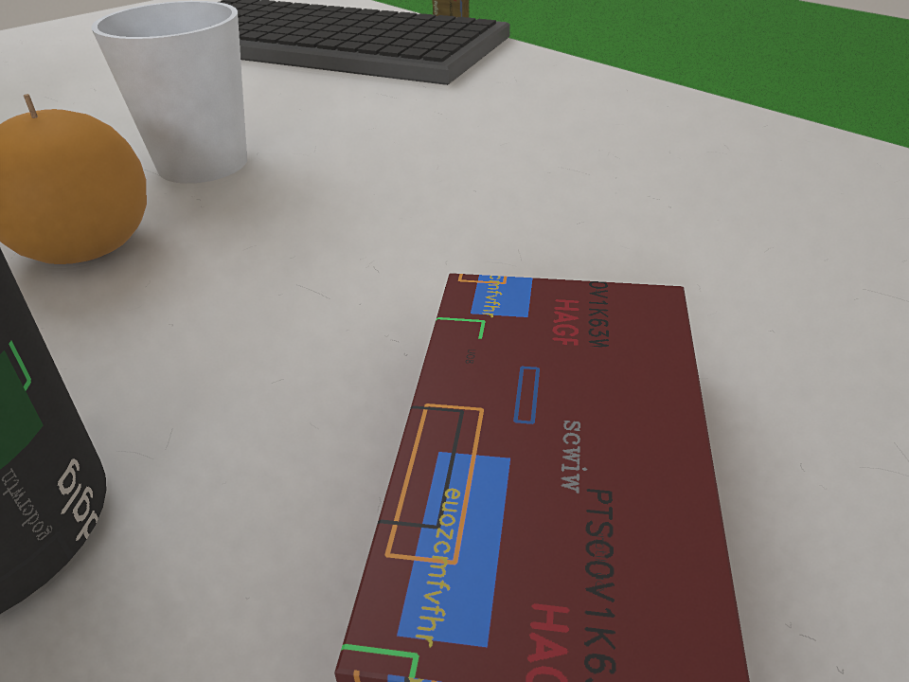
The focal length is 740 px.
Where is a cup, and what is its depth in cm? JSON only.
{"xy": [181, 84], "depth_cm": 39.4}
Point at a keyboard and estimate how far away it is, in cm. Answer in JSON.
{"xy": [365, 40], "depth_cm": 59.8}
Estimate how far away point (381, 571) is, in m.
0.18
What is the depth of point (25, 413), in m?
0.20
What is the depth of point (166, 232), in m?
0.39
